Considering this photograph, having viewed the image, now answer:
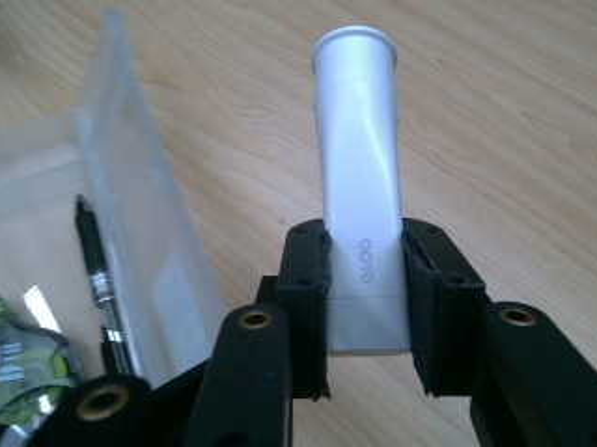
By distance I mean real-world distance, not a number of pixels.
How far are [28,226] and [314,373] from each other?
22.6 cm

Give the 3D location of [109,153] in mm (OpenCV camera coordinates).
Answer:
(-119, -44, 265)

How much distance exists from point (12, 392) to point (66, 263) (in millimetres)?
69

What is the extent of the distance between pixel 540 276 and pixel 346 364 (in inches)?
4.59

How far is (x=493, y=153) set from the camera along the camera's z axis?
0.255 metres

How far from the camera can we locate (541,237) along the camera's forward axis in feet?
0.728

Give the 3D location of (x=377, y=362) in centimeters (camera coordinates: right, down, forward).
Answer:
(3.8, 6.7, 19.2)

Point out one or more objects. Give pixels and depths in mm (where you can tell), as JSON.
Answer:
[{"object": "clear plastic case", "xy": [135, 187]}, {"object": "white glue stick", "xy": [360, 176], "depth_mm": 93}, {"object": "black pen", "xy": [96, 270], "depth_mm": 213}]

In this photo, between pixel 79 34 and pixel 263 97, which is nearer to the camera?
pixel 263 97

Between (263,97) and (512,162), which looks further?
(263,97)

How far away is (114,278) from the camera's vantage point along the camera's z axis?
0.220 meters

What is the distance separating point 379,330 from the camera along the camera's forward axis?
0.283ft

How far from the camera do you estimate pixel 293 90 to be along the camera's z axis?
0.951 feet

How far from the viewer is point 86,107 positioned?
10.95 inches

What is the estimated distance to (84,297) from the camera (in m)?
0.216

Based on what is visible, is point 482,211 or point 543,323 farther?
point 482,211

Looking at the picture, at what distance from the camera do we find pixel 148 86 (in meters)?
0.296
